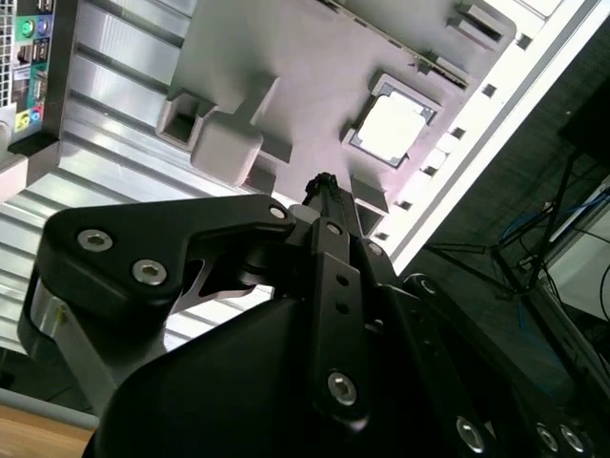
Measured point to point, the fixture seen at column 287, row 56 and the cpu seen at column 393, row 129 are 100 millimetres apart.
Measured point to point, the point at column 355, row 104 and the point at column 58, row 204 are 305 millimetres apart.
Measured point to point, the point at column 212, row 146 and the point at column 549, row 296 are 1159 millimetres apart.
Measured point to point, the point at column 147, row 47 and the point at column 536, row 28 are 297 millimetres apart.
